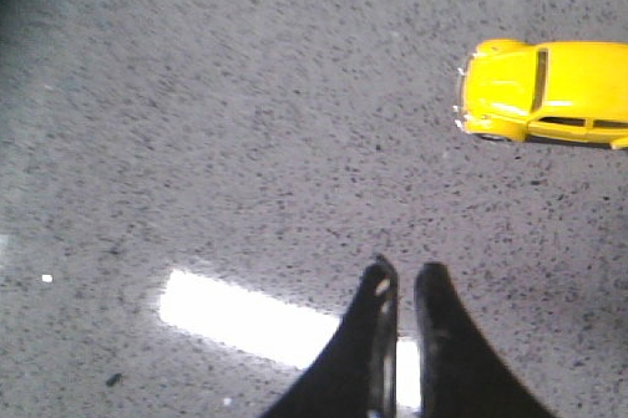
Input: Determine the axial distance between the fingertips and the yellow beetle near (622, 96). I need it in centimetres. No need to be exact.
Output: 15
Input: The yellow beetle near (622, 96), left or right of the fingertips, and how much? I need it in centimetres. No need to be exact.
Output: 10 right
